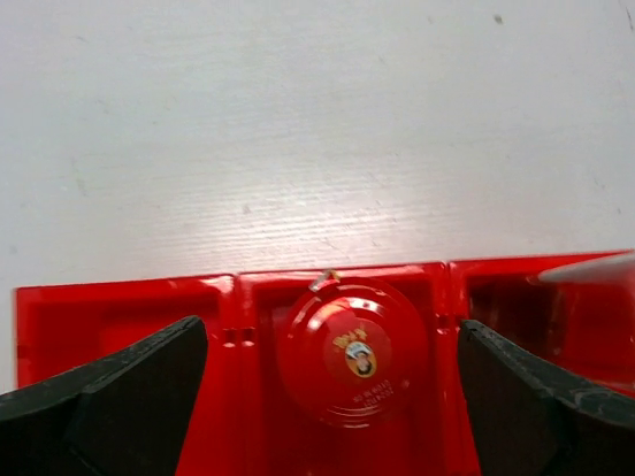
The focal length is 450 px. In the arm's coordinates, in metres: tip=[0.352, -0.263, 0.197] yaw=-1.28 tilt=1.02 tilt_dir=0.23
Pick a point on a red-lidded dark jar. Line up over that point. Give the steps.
Red-lidded dark jar: at (352, 353)
Where the gripper would land: (322, 330)
Error right in the picture ≈ 0.012 m
Error up in the picture ≈ -0.010 m
Picture right, in the arm's axes = (cos(yaw), sin(yaw)) = (cos(-1.28), sin(-1.28)) = (0.287, -0.958)
Picture up, in the arm's axes = (-sin(yaw), cos(yaw)) = (0.958, 0.287)
Move = error right × picture right + error up × picture up = 0.012 × (0.287, -0.958) + (-0.010) × (0.958, 0.287) = (-0.006, -0.014) m
New position = tip + move = (0.352, -0.263) + (-0.006, -0.014) = (0.346, -0.277) m
Length of the move = √((-0.006)² + (-0.014)²) = 0.015 m
Lined up before the move (within 0.02 m)? 0.015 < 0.02, so yes
